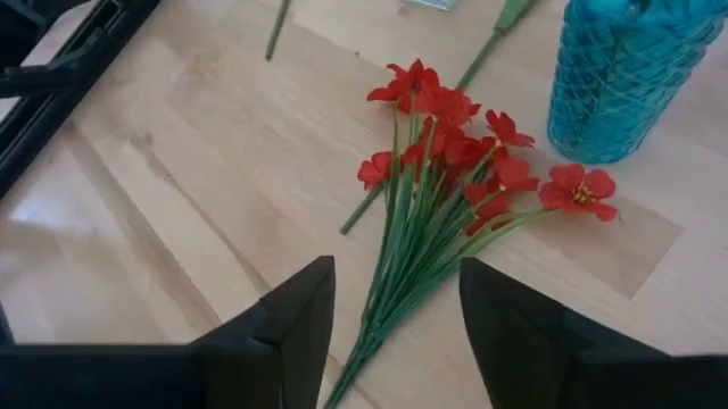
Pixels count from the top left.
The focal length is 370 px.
- left-right and up-down from the tool axis to the blue vase (meters; count right and down as positive): [0.08, -0.07]
- the blue vase along-axis distance ahead of gripper (meters): 0.05
